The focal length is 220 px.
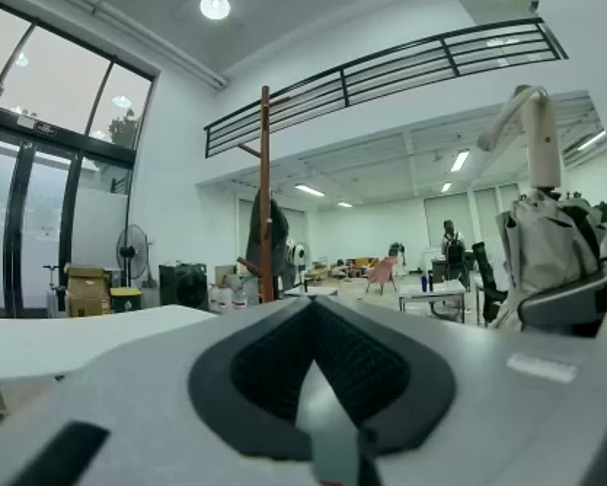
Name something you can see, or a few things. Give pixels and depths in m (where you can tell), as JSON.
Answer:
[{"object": "white table", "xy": [53, 342]}, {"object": "beige folded umbrella", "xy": [545, 237]}, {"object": "brown coat rack", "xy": [265, 173], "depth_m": 0.696}, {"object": "standing fan", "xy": [131, 255], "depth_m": 2.853}, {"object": "railed balcony", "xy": [393, 72], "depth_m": 2.210}]

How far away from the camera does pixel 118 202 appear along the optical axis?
2.965 m

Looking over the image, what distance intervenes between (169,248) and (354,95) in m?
3.793

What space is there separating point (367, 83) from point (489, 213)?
5619 mm

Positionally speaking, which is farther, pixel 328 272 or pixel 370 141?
pixel 328 272

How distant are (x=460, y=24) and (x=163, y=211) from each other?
216.77 inches

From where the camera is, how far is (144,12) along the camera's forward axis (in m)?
1.945

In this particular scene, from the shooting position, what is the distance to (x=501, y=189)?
5154 mm

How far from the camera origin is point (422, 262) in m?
6.053

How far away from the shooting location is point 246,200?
4.920 m

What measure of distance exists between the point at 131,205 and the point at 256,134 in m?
2.393

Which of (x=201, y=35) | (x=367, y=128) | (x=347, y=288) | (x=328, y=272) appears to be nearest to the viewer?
(x=367, y=128)

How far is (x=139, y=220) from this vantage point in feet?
9.975

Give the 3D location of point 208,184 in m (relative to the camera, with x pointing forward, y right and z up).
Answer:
(3.904, -1.829, 1.081)

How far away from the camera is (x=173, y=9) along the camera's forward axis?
207.7cm

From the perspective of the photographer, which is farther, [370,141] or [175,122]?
[175,122]

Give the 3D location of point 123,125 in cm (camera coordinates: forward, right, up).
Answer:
(282.6, -321.6, 188.6)

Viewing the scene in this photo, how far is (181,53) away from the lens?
9.232 feet
